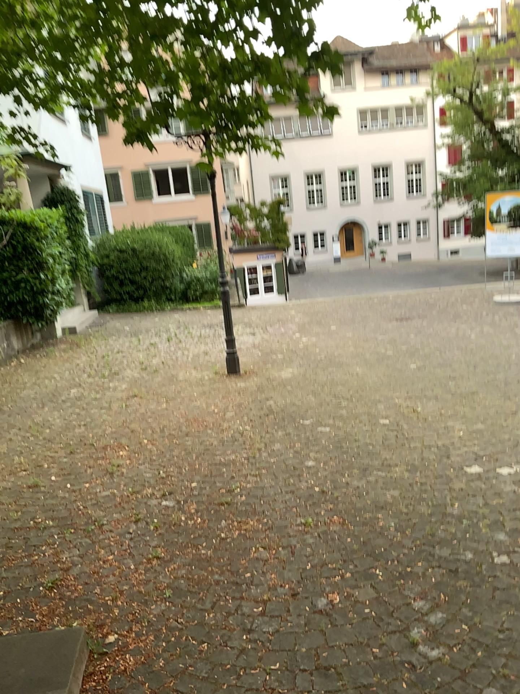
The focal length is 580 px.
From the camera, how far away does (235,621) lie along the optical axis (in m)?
2.42

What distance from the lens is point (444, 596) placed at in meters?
2.45

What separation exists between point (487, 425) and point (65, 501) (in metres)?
3.19

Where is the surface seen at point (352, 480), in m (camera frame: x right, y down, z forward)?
(0.59, 0.88, 3.75)

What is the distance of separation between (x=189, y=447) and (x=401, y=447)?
1.66 metres

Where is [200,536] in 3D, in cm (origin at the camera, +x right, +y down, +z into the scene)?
(-33, 105, 317)

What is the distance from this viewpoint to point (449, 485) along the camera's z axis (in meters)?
3.52

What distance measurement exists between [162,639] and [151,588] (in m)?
0.39

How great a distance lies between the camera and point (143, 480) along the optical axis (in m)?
4.06

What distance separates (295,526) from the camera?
3.20 m

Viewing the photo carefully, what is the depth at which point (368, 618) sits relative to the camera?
2.36 meters

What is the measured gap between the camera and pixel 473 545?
111 inches

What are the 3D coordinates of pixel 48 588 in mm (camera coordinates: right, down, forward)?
(-1032, 1181, 2805)

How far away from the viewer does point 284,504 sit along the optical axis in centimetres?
349

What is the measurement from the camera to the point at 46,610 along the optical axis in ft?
8.66

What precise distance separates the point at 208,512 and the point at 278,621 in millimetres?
1147
